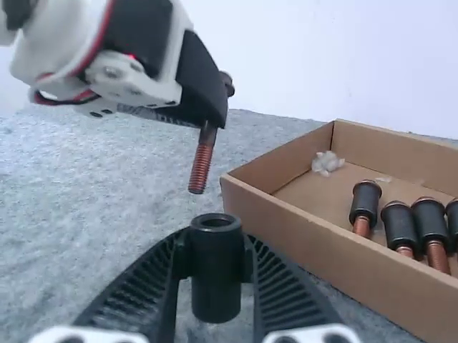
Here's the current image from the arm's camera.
**Question:** Is the small whitish scrap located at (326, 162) too wide relative to a 4cm gripper opening? Format: JSON
**Answer:** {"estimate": false}

**Question:** So to get the copper bolt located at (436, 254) to the small whitish scrap, are we moving it closer to the camera or farther from the camera? Format: JSON
**Answer:** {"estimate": "farther"}

**Question:** Picture-wise, does getting the copper bolt to the small whitish scrap require moving it down or up? Format: JSON
**Answer:** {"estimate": "up"}

**Question:** For a robot that picked up the cardboard box located at (293, 207), which way would it carry it to reach the copper bolt, left or right in the frame? Format: JSON
**Answer:** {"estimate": "right"}

**Question:** Against the small whitish scrap, is the cardboard box located at (293, 207) farther from or nearer to the camera? Reply farther or closer. Format: JSON
**Answer:** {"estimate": "closer"}

**Question:** From the camera's view, does the small whitish scrap sit to the right or to the left of the copper bolt? Format: JSON
**Answer:** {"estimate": "left"}

